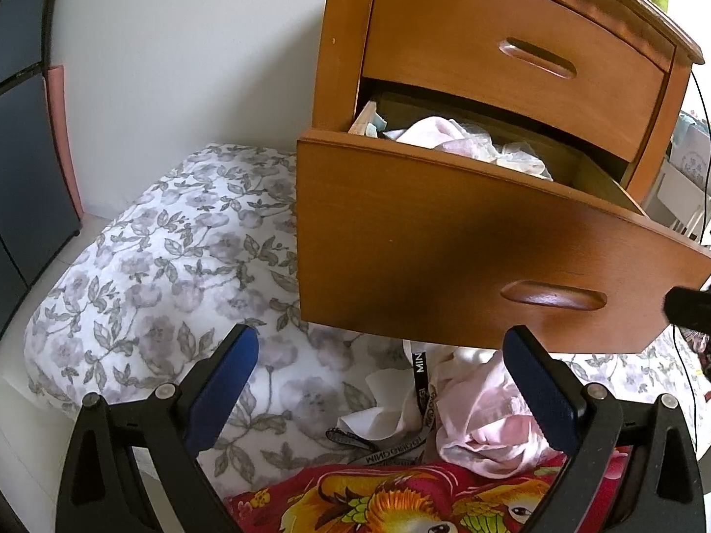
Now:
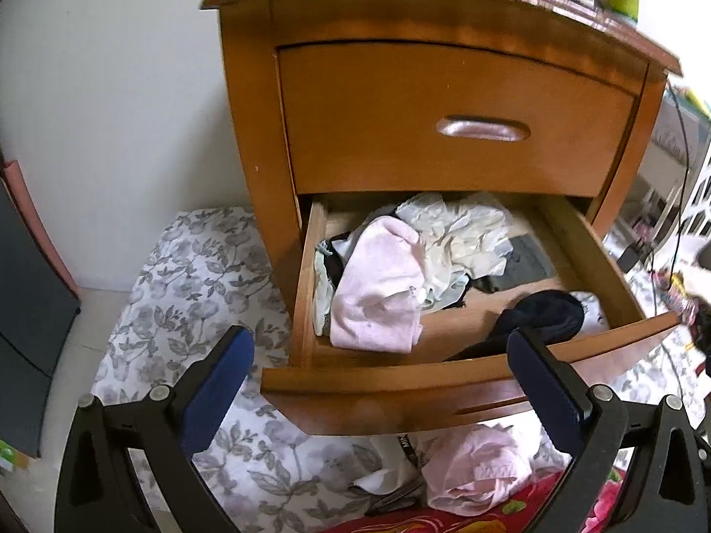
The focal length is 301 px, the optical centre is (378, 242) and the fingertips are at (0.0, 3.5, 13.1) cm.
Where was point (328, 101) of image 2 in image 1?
out of view
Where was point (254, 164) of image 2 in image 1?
[333, 36]
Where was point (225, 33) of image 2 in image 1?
out of view
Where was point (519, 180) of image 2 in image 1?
[566, 117]
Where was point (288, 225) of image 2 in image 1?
[346, 102]
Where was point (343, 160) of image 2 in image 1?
[413, 47]
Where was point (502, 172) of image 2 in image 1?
[552, 104]
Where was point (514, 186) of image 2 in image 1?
[561, 122]
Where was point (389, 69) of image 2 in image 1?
out of view
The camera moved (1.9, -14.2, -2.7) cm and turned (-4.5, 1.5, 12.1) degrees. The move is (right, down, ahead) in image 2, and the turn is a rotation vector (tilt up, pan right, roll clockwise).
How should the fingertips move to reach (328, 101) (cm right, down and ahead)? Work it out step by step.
Same point in image 1: out of view, so can't triangulate
Depth ≈ 23.6 cm
Right of the camera ≈ -4.3 cm
Down from the camera ≈ -12.2 cm
From the fingertips = (right, down, depth) - fingertips = (-4.3, -12.2, 23.6) - (0.0, 3.5, 13.1) = (-4.3, -15.7, 10.5) cm
Between the fingers? no
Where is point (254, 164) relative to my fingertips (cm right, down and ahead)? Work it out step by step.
Same point in image 1: (333, 36)
Lens distortion: too large to triangulate
Depth ≈ 26.4 cm
Right of the camera ≈ -11.8 cm
Down from the camera ≈ -7.5 cm
From the fingertips = (right, down, depth) - fingertips = (-11.8, -7.5, 26.4) - (0.0, 3.5, 13.1) = (-11.8, -11.0, 13.3) cm
Between the fingers? no
